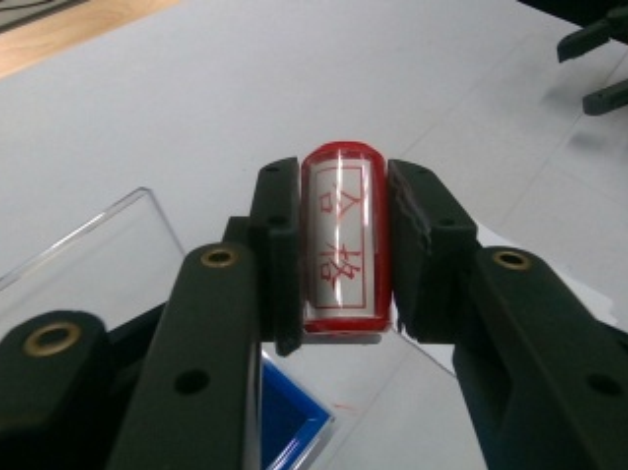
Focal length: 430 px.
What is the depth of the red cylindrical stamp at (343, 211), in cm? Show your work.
Physical span ≈ 4.7 cm
Endpoints: (341, 142), (349, 332)
Apparent span = √((349 − 341)² + (332 − 142)²) = 190 px
Distance from the camera = focal length × physical span ÷ apparent span = 430 × 4.7 ÷ 190 = 10.6 cm
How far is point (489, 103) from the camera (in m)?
0.391
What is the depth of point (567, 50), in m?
0.379
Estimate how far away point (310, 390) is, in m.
0.231
